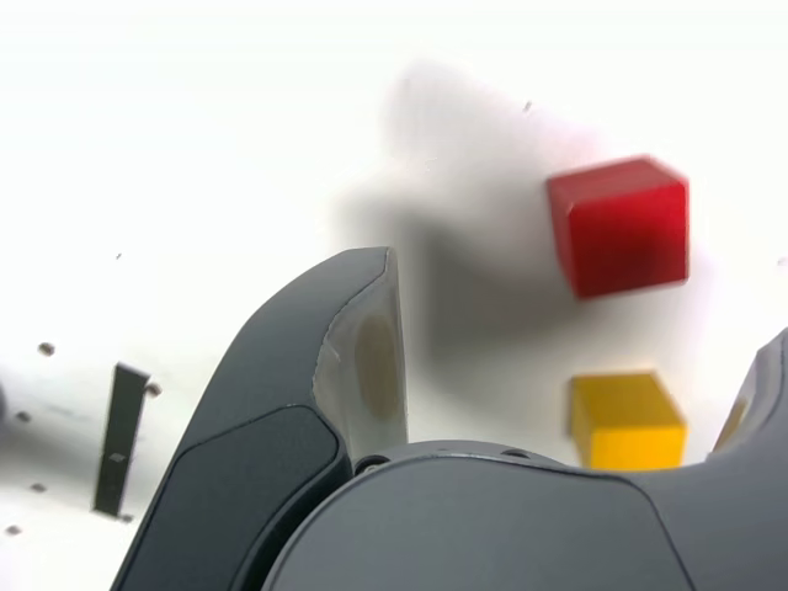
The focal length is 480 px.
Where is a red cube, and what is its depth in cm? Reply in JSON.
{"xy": [618, 225], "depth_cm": 17.3}
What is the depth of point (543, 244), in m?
0.216
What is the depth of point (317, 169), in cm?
21.0
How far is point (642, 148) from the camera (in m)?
0.192
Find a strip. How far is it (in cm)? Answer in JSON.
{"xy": [120, 437], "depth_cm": 30.6}
